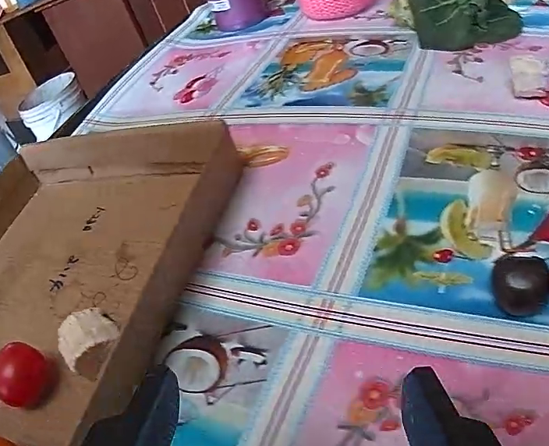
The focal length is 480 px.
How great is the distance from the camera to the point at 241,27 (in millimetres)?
501

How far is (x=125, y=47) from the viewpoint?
152.0cm

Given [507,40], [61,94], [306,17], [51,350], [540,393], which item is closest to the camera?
[540,393]

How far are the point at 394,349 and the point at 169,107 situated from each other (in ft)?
0.995

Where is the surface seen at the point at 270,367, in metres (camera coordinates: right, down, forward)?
(-0.002, 0.062, 0.198)

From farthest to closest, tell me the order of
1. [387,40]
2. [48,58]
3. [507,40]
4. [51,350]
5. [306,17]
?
[48,58] → [306,17] → [387,40] → [507,40] → [51,350]

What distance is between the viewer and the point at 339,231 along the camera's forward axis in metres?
0.245

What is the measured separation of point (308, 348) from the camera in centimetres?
20.0

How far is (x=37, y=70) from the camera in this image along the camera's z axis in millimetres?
1939

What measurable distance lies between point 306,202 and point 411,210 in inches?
2.34

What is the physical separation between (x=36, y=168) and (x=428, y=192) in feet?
1.013

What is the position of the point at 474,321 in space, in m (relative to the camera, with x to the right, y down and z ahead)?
(0.084, 0.041, 0.185)

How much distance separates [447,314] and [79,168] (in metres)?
0.288

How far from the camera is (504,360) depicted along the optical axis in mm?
169

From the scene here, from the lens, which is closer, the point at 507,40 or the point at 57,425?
the point at 57,425

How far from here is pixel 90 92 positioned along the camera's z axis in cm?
175.8

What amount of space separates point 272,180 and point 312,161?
27 millimetres

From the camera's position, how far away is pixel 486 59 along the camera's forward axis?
1.074ft

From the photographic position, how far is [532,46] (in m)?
0.327

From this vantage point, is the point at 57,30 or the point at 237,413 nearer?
the point at 237,413

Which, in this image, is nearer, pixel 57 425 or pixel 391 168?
pixel 57 425

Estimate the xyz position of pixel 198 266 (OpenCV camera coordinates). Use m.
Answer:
(-0.041, 0.023, 0.253)

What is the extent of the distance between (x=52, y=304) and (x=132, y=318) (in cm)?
10.0
